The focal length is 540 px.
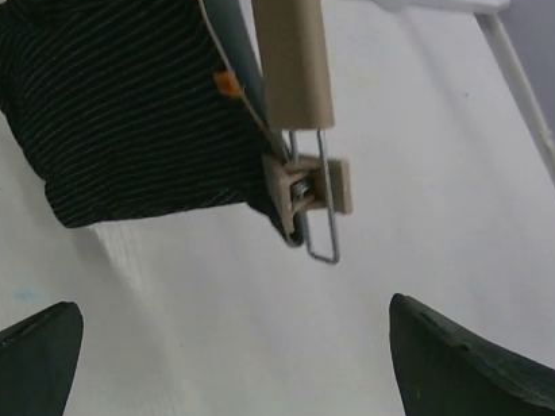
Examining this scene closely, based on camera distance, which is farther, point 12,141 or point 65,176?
point 12,141

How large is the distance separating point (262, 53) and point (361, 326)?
1.165 ft

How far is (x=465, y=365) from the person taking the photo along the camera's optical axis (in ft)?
0.317

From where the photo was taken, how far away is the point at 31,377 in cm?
11.1

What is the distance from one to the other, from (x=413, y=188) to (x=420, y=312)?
0.469 meters

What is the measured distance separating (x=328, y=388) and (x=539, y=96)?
50.8cm

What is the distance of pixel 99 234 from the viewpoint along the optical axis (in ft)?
1.406

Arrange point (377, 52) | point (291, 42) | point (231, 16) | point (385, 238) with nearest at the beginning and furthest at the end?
point (291, 42) → point (231, 16) → point (385, 238) → point (377, 52)

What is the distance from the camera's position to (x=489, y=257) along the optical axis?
0.590 metres

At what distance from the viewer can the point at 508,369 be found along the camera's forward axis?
3.65 inches

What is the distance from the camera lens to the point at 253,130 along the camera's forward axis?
0.758 ft

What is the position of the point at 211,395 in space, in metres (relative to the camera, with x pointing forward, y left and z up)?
(0.417, 0.053, -0.150)

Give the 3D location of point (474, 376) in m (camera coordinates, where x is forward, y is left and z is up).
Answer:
(0.093, -0.034, -0.029)

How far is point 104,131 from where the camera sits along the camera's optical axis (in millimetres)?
288

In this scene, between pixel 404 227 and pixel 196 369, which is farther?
pixel 404 227

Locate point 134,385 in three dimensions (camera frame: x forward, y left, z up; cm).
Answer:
(39.7, 11.0, -13.6)

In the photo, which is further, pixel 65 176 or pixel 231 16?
pixel 65 176

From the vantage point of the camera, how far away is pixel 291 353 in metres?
0.457

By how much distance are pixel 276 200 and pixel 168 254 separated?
25.2 cm

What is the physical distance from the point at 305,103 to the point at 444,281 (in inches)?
16.37

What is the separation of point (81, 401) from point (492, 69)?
62.5 cm

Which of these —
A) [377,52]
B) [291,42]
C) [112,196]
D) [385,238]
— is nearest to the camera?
[291,42]

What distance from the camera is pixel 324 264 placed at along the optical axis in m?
0.503
